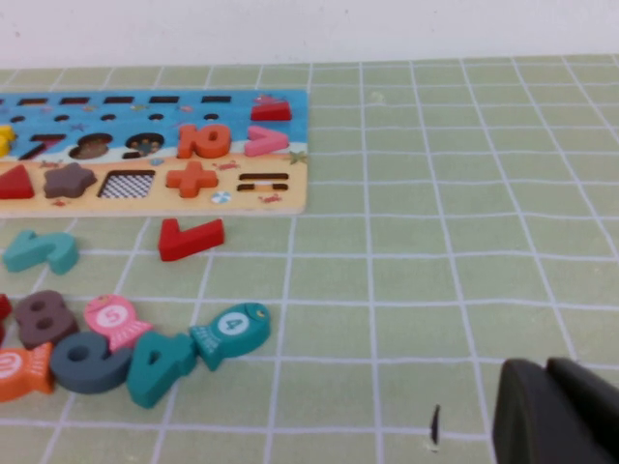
Estimate how far from the lens the board at 146,111 is. (Unit: centimeters) 53.2
Looking at this photo, would you say the spot at pixel 279,60 is nearer to the camera than the spot at pixel 302,252? no
what is distance of the spot at pixel 263,220 to the camera
(Unit: centimeters) 40.2
Camera-to-spot at pixel 278,145 range? (Unit: centimeters) 46.9
Given the spot at pixel 484,378 and the spot at pixel 398,180, return the one closer to the camera. spot at pixel 484,378
What's the length of the vector from the spot at pixel 605,102 to the spot at pixel 302,252? (Unit: centimeters) 35.0
Depth to the spot at pixel 605,102, please. (Unit: centimeters) 54.0
